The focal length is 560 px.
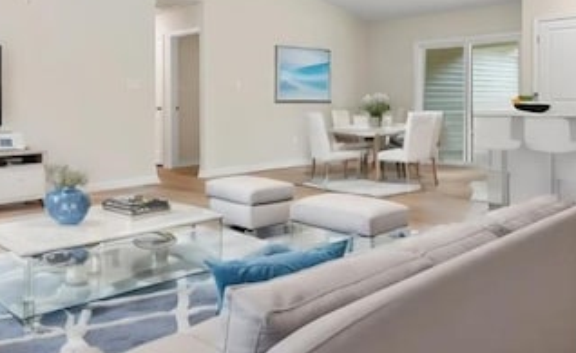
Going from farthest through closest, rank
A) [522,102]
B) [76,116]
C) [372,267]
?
[76,116], [522,102], [372,267]

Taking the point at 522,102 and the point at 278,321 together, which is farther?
the point at 522,102

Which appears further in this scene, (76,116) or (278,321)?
(76,116)

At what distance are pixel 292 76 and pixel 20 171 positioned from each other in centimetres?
426

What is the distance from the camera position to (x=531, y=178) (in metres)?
5.42

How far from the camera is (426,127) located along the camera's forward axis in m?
6.54

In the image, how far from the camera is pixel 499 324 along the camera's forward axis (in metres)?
1.42

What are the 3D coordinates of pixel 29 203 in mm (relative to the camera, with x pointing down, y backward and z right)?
(260, -5589, -2599)

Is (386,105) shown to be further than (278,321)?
Yes

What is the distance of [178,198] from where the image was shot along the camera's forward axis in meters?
5.77

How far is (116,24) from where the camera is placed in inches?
245

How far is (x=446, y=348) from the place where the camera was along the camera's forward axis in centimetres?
122

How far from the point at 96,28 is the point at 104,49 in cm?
25

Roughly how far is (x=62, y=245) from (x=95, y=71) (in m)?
3.84

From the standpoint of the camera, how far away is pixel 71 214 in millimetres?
3047

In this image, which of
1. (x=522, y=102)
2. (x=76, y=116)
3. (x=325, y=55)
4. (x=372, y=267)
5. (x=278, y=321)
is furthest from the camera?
(x=325, y=55)

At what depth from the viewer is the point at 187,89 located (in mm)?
8755

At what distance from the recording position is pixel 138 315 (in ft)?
9.10

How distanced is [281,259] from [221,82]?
19.9 feet

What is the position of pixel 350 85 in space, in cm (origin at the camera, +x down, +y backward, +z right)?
(-155, -936, 105)

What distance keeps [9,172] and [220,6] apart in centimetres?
346

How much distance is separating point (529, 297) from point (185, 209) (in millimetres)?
2426

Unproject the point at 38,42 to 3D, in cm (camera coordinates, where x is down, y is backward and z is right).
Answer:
(-139, -561, -258)
